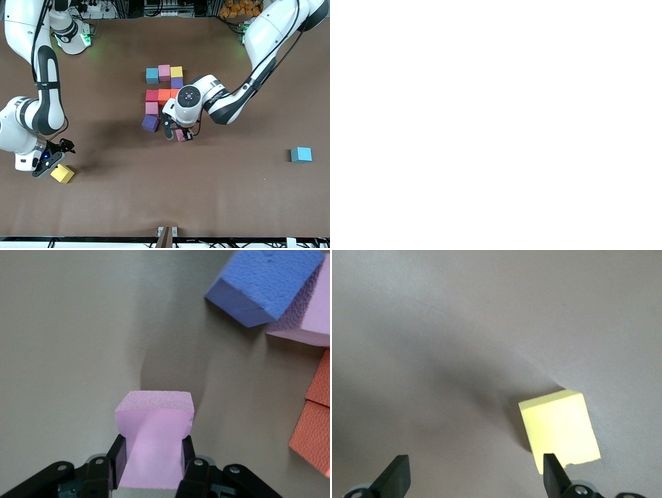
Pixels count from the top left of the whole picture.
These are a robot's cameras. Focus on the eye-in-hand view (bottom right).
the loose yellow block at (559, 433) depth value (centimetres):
21.3
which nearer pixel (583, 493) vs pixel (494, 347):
pixel (583, 493)
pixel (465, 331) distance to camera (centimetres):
27.9
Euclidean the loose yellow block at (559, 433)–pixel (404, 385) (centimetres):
19.3
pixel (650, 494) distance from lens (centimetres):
25.5
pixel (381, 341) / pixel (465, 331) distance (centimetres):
11.0
